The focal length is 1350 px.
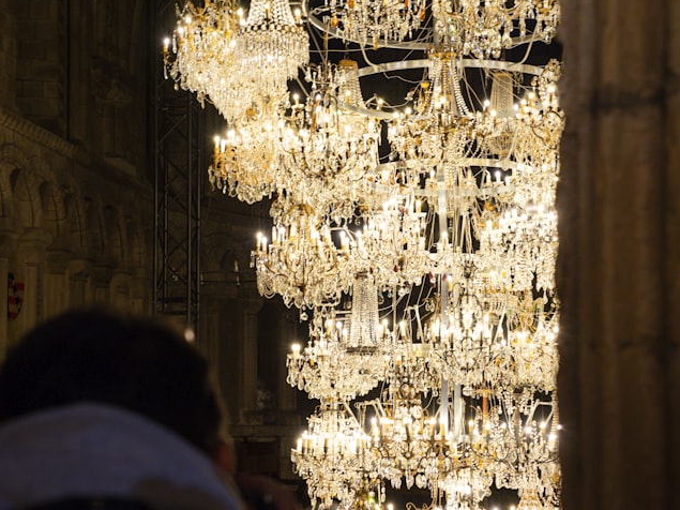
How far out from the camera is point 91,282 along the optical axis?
55.3 feet

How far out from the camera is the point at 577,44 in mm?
1906

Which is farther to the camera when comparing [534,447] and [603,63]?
[534,447]

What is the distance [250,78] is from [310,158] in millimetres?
602

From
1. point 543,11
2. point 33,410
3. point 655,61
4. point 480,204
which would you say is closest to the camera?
point 33,410

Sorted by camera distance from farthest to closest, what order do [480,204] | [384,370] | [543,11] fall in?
[480,204], [384,370], [543,11]

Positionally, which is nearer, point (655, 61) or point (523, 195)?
point (655, 61)

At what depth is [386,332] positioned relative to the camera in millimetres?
8939

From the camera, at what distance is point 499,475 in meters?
8.34

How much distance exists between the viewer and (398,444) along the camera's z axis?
323 inches

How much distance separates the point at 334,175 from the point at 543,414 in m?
12.4

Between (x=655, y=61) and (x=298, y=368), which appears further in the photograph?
(x=298, y=368)

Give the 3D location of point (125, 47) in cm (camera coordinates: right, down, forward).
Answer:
(-287, -278, 1795)

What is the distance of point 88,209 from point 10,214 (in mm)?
2525

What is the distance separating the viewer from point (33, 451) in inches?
34.8

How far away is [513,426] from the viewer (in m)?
8.34

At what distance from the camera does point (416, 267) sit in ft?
29.0

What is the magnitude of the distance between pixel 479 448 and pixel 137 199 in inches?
426

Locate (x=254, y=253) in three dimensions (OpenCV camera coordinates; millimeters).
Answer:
(-561, -11, 8797)

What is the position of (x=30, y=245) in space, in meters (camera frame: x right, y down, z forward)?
(-3.42, -0.10, 14.81)

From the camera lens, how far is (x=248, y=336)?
2091 cm

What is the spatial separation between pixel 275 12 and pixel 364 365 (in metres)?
2.52

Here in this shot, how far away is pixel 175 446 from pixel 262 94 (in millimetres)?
7352
